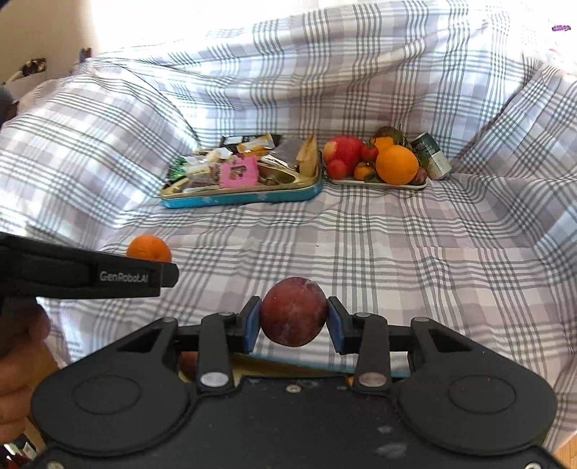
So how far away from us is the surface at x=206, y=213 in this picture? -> 43 centimeters
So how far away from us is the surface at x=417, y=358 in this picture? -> 7 centimeters
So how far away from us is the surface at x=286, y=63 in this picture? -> 46 centimeters
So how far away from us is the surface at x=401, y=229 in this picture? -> 35 centimeters
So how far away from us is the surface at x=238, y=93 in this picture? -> 46 centimeters
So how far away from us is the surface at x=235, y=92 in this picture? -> 46 centimeters
